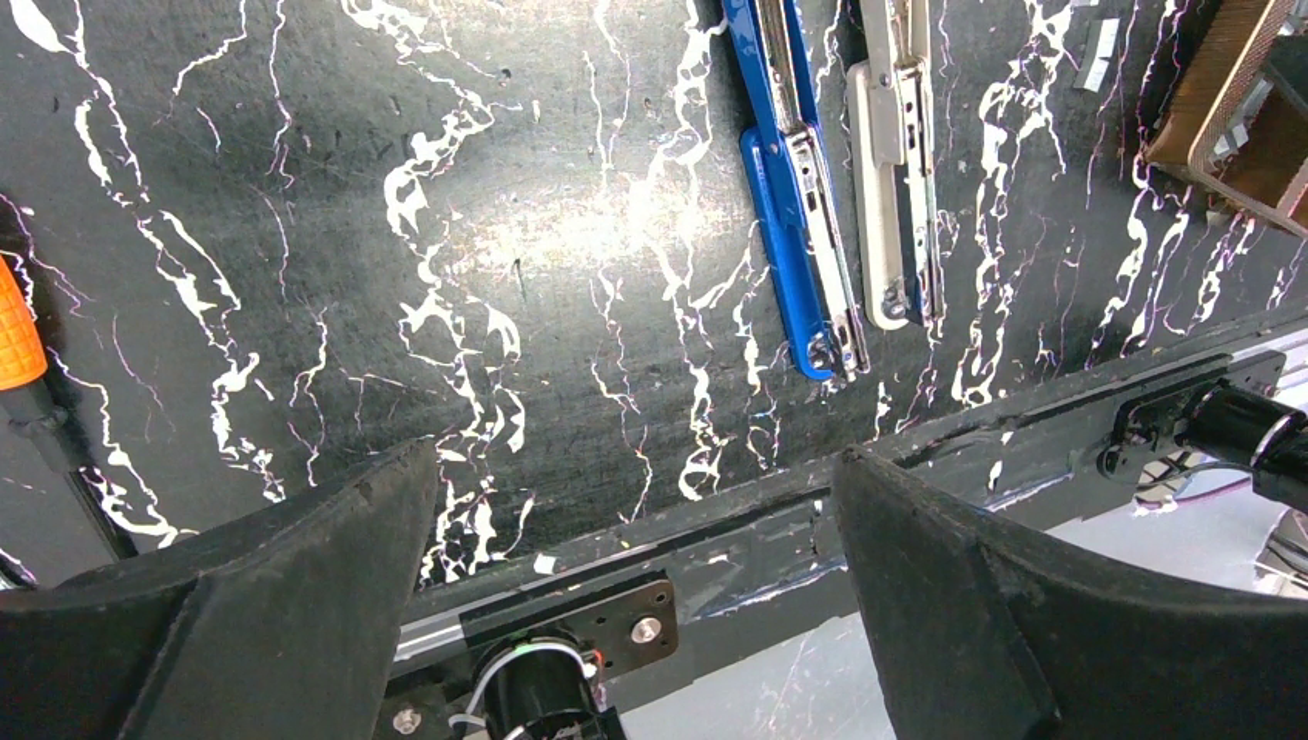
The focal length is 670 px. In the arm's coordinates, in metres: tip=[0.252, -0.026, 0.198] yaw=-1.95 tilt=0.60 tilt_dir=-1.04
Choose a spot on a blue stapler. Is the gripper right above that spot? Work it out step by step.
Blue stapler: at (787, 173)
Spot straight below the gripper: (481, 265)
Gap right in the image ≈ 0.140 m
Gap up in the image ≈ 0.038 m
Image right, in the arm's axes = (cos(yaw), sin(yaw)) = (cos(-1.95), sin(-1.95)) = (-0.370, -0.929)
Image up, in the arm's axes = (-sin(yaw), cos(yaw)) = (0.929, -0.370)
Move = gap right × image right + gap up × image up = 0.140 × (-0.370, -0.929) + 0.038 × (0.929, -0.370) = (-0.016, -0.144) m
Goal = tip + move = (0.252, -0.026) + (-0.016, -0.144) = (0.236, -0.170) m
Distance to move = √((-0.016)² + (-0.144)²) = 0.145 m
Lined up (within 0.02 m)? 0.145 ≥ 0.02, so no
